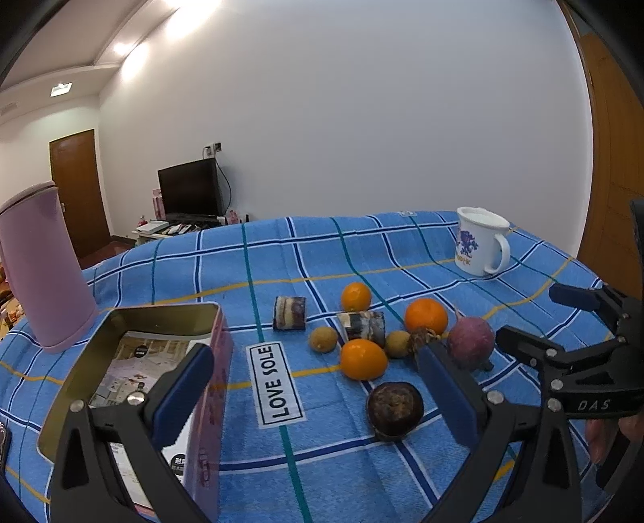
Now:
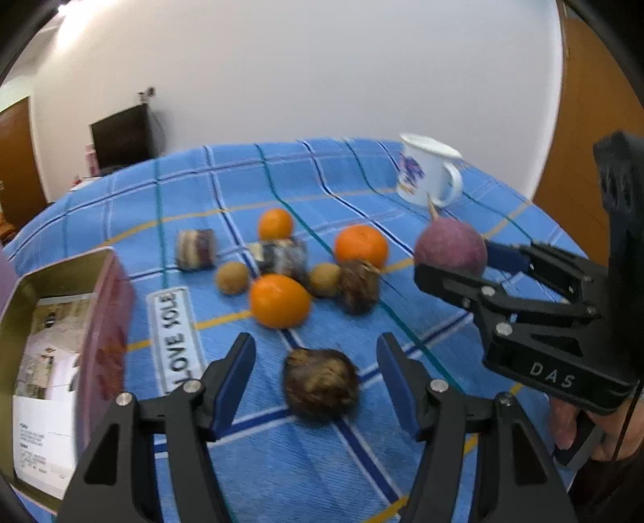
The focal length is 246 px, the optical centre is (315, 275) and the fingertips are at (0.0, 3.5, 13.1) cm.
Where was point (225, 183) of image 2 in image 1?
[307, 253]
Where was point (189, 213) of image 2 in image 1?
[278, 279]
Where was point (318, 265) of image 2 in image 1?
[393, 332]
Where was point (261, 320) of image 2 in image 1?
[348, 373]
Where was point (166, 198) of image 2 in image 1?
[255, 263]
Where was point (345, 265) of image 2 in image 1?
[414, 332]
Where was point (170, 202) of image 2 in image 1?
[259, 267]
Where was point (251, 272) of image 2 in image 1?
[338, 336]
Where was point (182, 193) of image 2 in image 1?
[270, 260]
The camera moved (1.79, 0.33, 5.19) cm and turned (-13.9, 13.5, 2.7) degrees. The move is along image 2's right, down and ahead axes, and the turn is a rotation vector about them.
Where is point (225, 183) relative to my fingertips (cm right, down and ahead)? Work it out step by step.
Same point in image 1: (307, 253)
Lens distortion: too large to triangulate
Estimated depth ≈ 29.5 cm
Right of the camera ≈ -12.0 cm
Down from the camera ≈ -12.2 cm
From the fingertips = (right, down, depth) - fingertips = (-12.0, -12.2, 29.5) - (0.0, 3.5, 13.1) = (-12.0, -15.7, 16.4) cm
Is that point where the fingertips would close? no
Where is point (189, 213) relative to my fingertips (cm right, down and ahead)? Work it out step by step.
Same point in image 1: (278, 279)
Lens distortion: too large to triangulate
Estimated depth ≈ 25.8 cm
Right of the camera ≈ -14.9 cm
Down from the camera ≈ -7.4 cm
From the fingertips = (right, down, depth) - fingertips = (-14.9, -7.4, 25.8) - (0.0, 3.5, 13.1) = (-14.9, -10.9, 12.7) cm
Is that point where the fingertips would close? no
